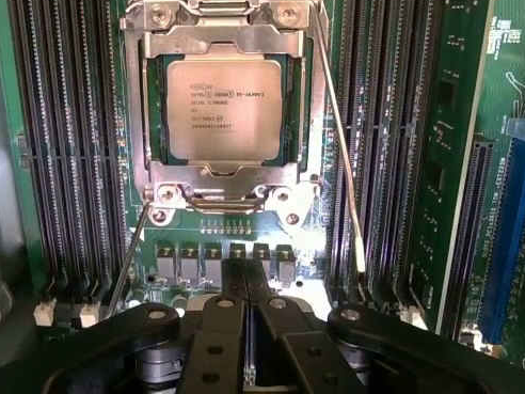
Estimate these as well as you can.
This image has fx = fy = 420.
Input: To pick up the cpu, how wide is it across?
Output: About 1.7 in across.
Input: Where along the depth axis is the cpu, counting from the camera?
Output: The camera is 6.2 in from the cpu.
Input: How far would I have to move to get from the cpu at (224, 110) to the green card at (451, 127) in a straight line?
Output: 3.1 in or so.
